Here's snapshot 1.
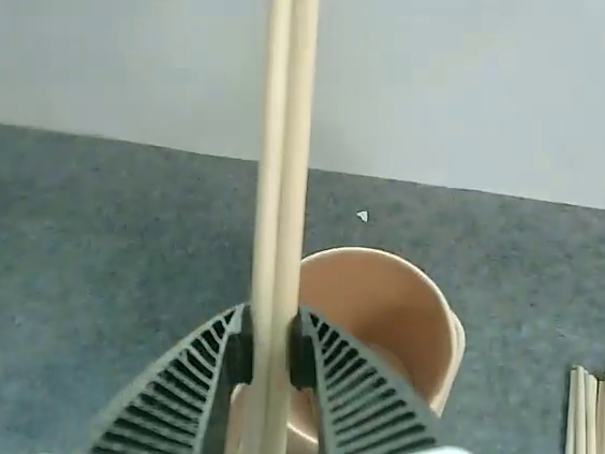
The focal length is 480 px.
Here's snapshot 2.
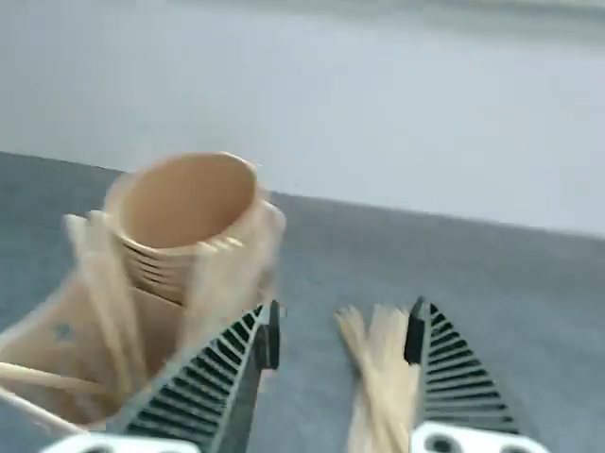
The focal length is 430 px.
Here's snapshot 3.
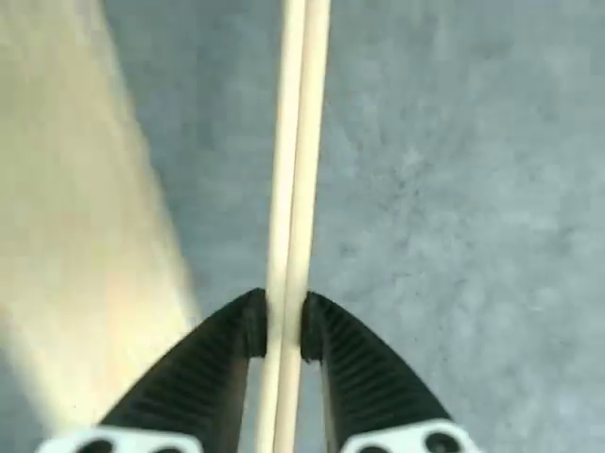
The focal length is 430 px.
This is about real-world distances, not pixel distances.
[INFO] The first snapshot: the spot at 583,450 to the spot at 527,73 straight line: 24.9 centimeters
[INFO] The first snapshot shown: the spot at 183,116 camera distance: 48.3 centimeters
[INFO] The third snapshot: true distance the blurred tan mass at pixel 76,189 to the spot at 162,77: 5.2 centimeters
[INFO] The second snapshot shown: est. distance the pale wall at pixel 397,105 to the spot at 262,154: 16.1 centimeters
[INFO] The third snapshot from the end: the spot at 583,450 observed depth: 29.9 centimeters
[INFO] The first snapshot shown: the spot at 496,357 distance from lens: 34.5 centimeters
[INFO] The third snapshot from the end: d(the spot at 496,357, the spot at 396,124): 19.9 centimeters
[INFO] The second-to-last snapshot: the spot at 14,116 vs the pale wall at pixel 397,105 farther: the spot at 14,116
